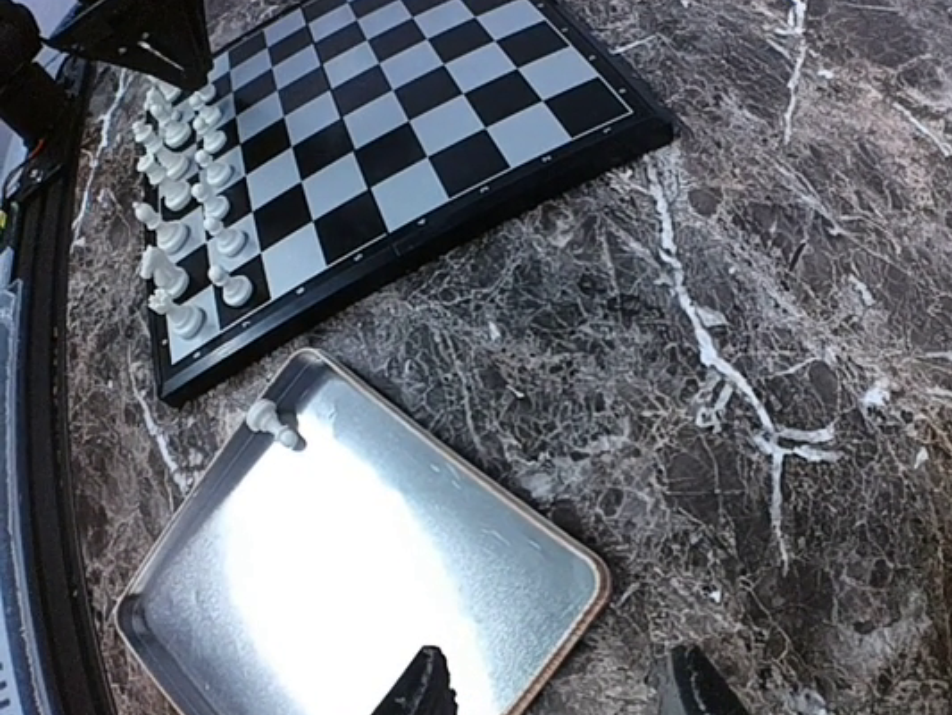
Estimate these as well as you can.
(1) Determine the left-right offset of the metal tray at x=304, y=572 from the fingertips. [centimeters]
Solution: Left by 10 cm.
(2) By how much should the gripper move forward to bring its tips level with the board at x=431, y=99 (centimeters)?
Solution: 27 cm.
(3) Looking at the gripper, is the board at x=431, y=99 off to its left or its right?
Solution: Left.
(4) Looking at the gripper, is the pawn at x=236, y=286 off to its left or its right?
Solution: Left.
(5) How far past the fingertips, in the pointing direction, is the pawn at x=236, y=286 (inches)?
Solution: 8 in.
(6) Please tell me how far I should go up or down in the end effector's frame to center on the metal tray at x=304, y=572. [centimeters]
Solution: Down by 9 cm.
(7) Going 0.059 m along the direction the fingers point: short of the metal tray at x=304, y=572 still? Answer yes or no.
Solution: Yes.
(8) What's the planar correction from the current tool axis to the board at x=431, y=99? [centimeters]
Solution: Left by 7 cm, then up by 8 cm.
